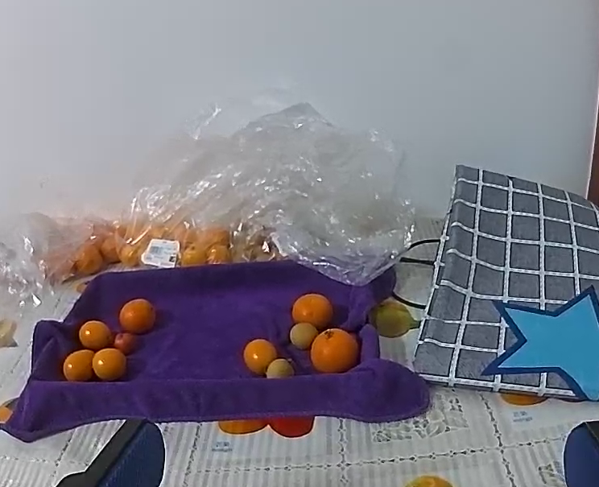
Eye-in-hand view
Depth to the blue star at x=548, y=316, please. About 17.2 in.
Depth to the spot at x=235, y=273, please. About 22.5 in.
Depth to the spot at x=206, y=61, please. About 25.0 in.
